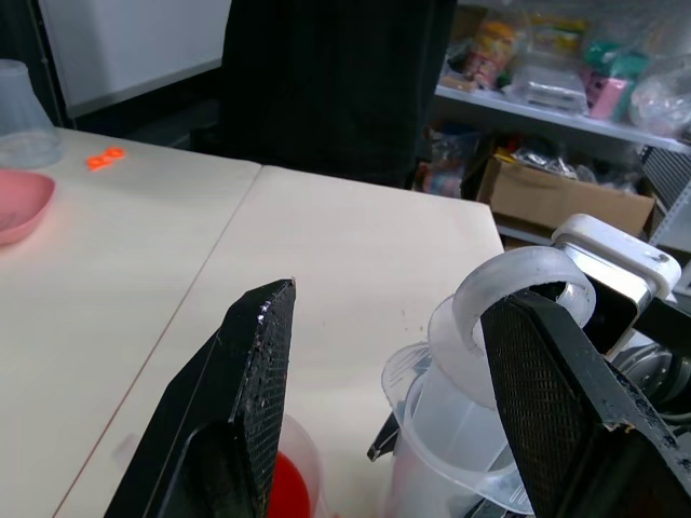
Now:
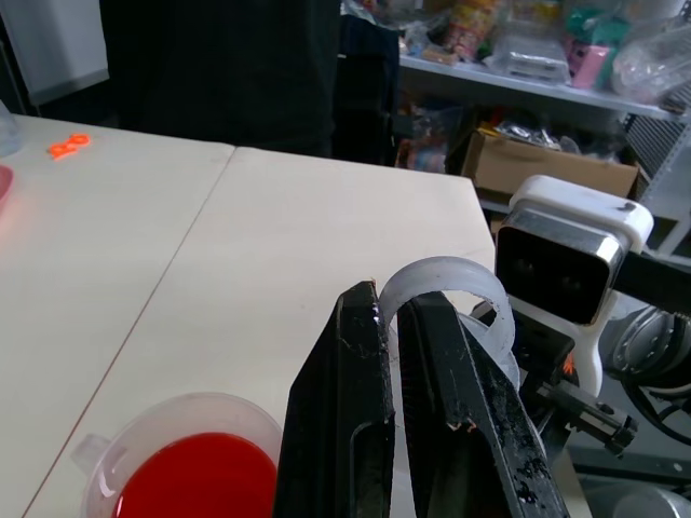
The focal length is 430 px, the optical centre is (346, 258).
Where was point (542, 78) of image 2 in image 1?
[560, 108]
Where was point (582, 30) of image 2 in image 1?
[601, 63]
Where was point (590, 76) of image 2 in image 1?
[607, 107]
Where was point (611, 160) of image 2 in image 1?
[628, 190]
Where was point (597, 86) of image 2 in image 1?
[615, 118]
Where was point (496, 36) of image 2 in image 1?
[515, 65]
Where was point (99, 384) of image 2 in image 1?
[130, 388]
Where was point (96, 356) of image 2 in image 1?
[127, 361]
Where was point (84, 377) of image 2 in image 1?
[116, 380]
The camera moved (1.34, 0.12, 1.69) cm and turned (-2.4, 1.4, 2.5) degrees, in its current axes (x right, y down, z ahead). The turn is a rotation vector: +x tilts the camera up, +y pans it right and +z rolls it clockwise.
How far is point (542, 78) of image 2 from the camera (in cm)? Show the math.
Same point in image 1: (560, 108)
Lens distortion: small
Without the rotation = (560, 108) rotated by (2.4, -1.4, -2.5) degrees = (543, 80)
Shift in y = 80 - 78 = 2 px, too small to triangulate
Estimated depth ≈ 133.4 cm
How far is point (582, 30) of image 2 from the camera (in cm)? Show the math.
Same point in image 1: (601, 63)
Lens distortion: small
Without the rotation = (601, 63) rotated by (2.4, -1.4, -2.5) degrees = (583, 33)
Shift in y = 33 - 30 = 3 px, too small to triangulate
Estimated depth ≈ 134.6 cm
